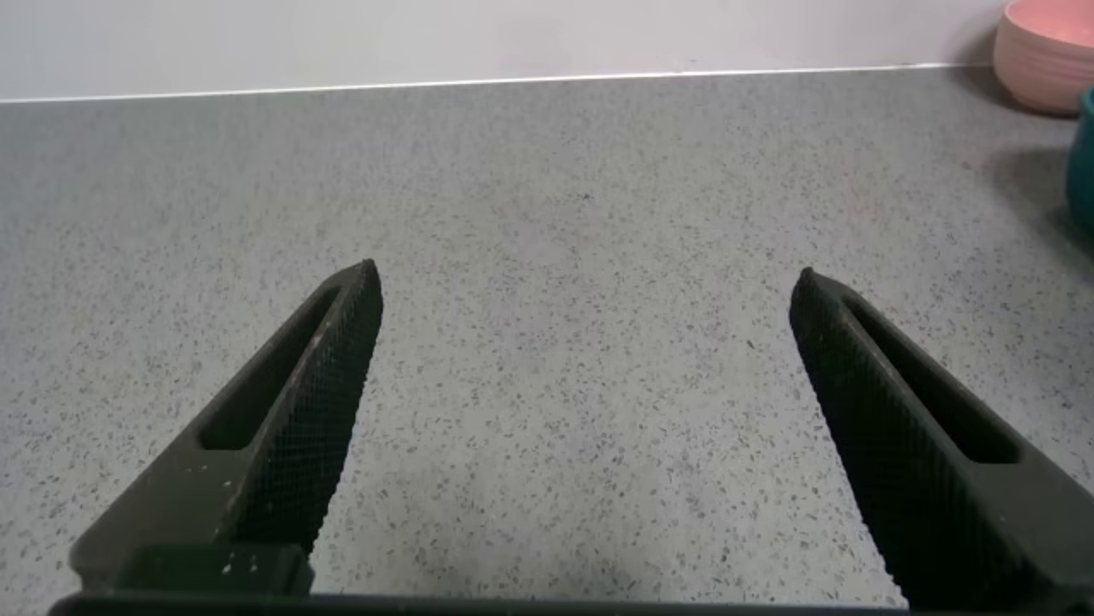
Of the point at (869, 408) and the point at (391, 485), the point at (869, 408) is higher.
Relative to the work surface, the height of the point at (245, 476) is 8in.
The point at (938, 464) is 8in above the work surface.
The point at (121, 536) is 8in above the work surface.
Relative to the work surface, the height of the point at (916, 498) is 8in.
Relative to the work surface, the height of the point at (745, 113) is 0in.
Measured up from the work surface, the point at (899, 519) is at 8in.
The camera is 11in above the work surface.
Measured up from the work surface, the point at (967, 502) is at 8in.
